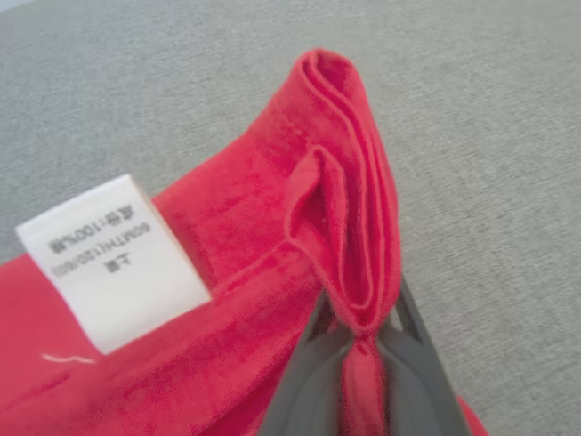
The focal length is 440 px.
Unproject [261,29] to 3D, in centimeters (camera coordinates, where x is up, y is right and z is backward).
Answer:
(10.0, -1.4, -25.0)

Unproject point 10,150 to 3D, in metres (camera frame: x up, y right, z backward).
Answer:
(0.028, -0.121, -0.220)

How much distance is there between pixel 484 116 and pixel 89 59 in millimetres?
204

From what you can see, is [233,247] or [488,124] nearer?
[233,247]

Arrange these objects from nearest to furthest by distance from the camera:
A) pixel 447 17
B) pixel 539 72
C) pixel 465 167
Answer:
pixel 465 167
pixel 539 72
pixel 447 17

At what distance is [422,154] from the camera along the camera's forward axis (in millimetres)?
175

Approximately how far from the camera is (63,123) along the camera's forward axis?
22.5 centimetres

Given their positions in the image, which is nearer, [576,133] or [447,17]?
[576,133]

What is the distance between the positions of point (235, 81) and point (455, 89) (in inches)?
4.08

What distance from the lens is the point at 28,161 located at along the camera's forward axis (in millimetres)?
212

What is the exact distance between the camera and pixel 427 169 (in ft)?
0.558

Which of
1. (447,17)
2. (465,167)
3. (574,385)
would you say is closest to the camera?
(574,385)

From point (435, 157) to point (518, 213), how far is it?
0.041 m

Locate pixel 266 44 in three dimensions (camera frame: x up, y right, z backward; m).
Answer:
(0.088, -0.011, -0.239)

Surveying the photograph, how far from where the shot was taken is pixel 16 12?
31.8cm

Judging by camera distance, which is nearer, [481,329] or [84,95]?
[481,329]

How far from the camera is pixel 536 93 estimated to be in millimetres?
189

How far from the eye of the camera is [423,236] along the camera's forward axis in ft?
0.500

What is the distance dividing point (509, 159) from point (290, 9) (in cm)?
15.7

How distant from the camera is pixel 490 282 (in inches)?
5.44

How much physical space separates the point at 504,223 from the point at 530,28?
134mm

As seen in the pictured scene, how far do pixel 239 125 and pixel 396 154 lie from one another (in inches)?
2.77

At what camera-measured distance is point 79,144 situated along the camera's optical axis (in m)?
0.213
